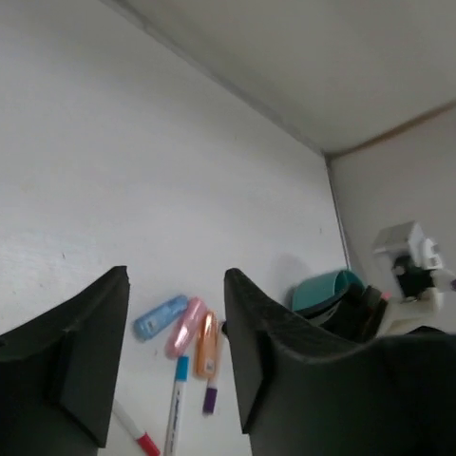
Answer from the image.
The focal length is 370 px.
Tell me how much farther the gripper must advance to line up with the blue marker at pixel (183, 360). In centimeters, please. 8.2 cm.
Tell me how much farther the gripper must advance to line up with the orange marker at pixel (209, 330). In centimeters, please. 12.7 cm.
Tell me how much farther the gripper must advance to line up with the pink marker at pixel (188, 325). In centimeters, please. 12.2 cm.
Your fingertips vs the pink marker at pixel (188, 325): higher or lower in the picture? Higher.
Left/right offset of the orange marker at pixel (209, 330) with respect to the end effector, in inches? Right 1.3 in.
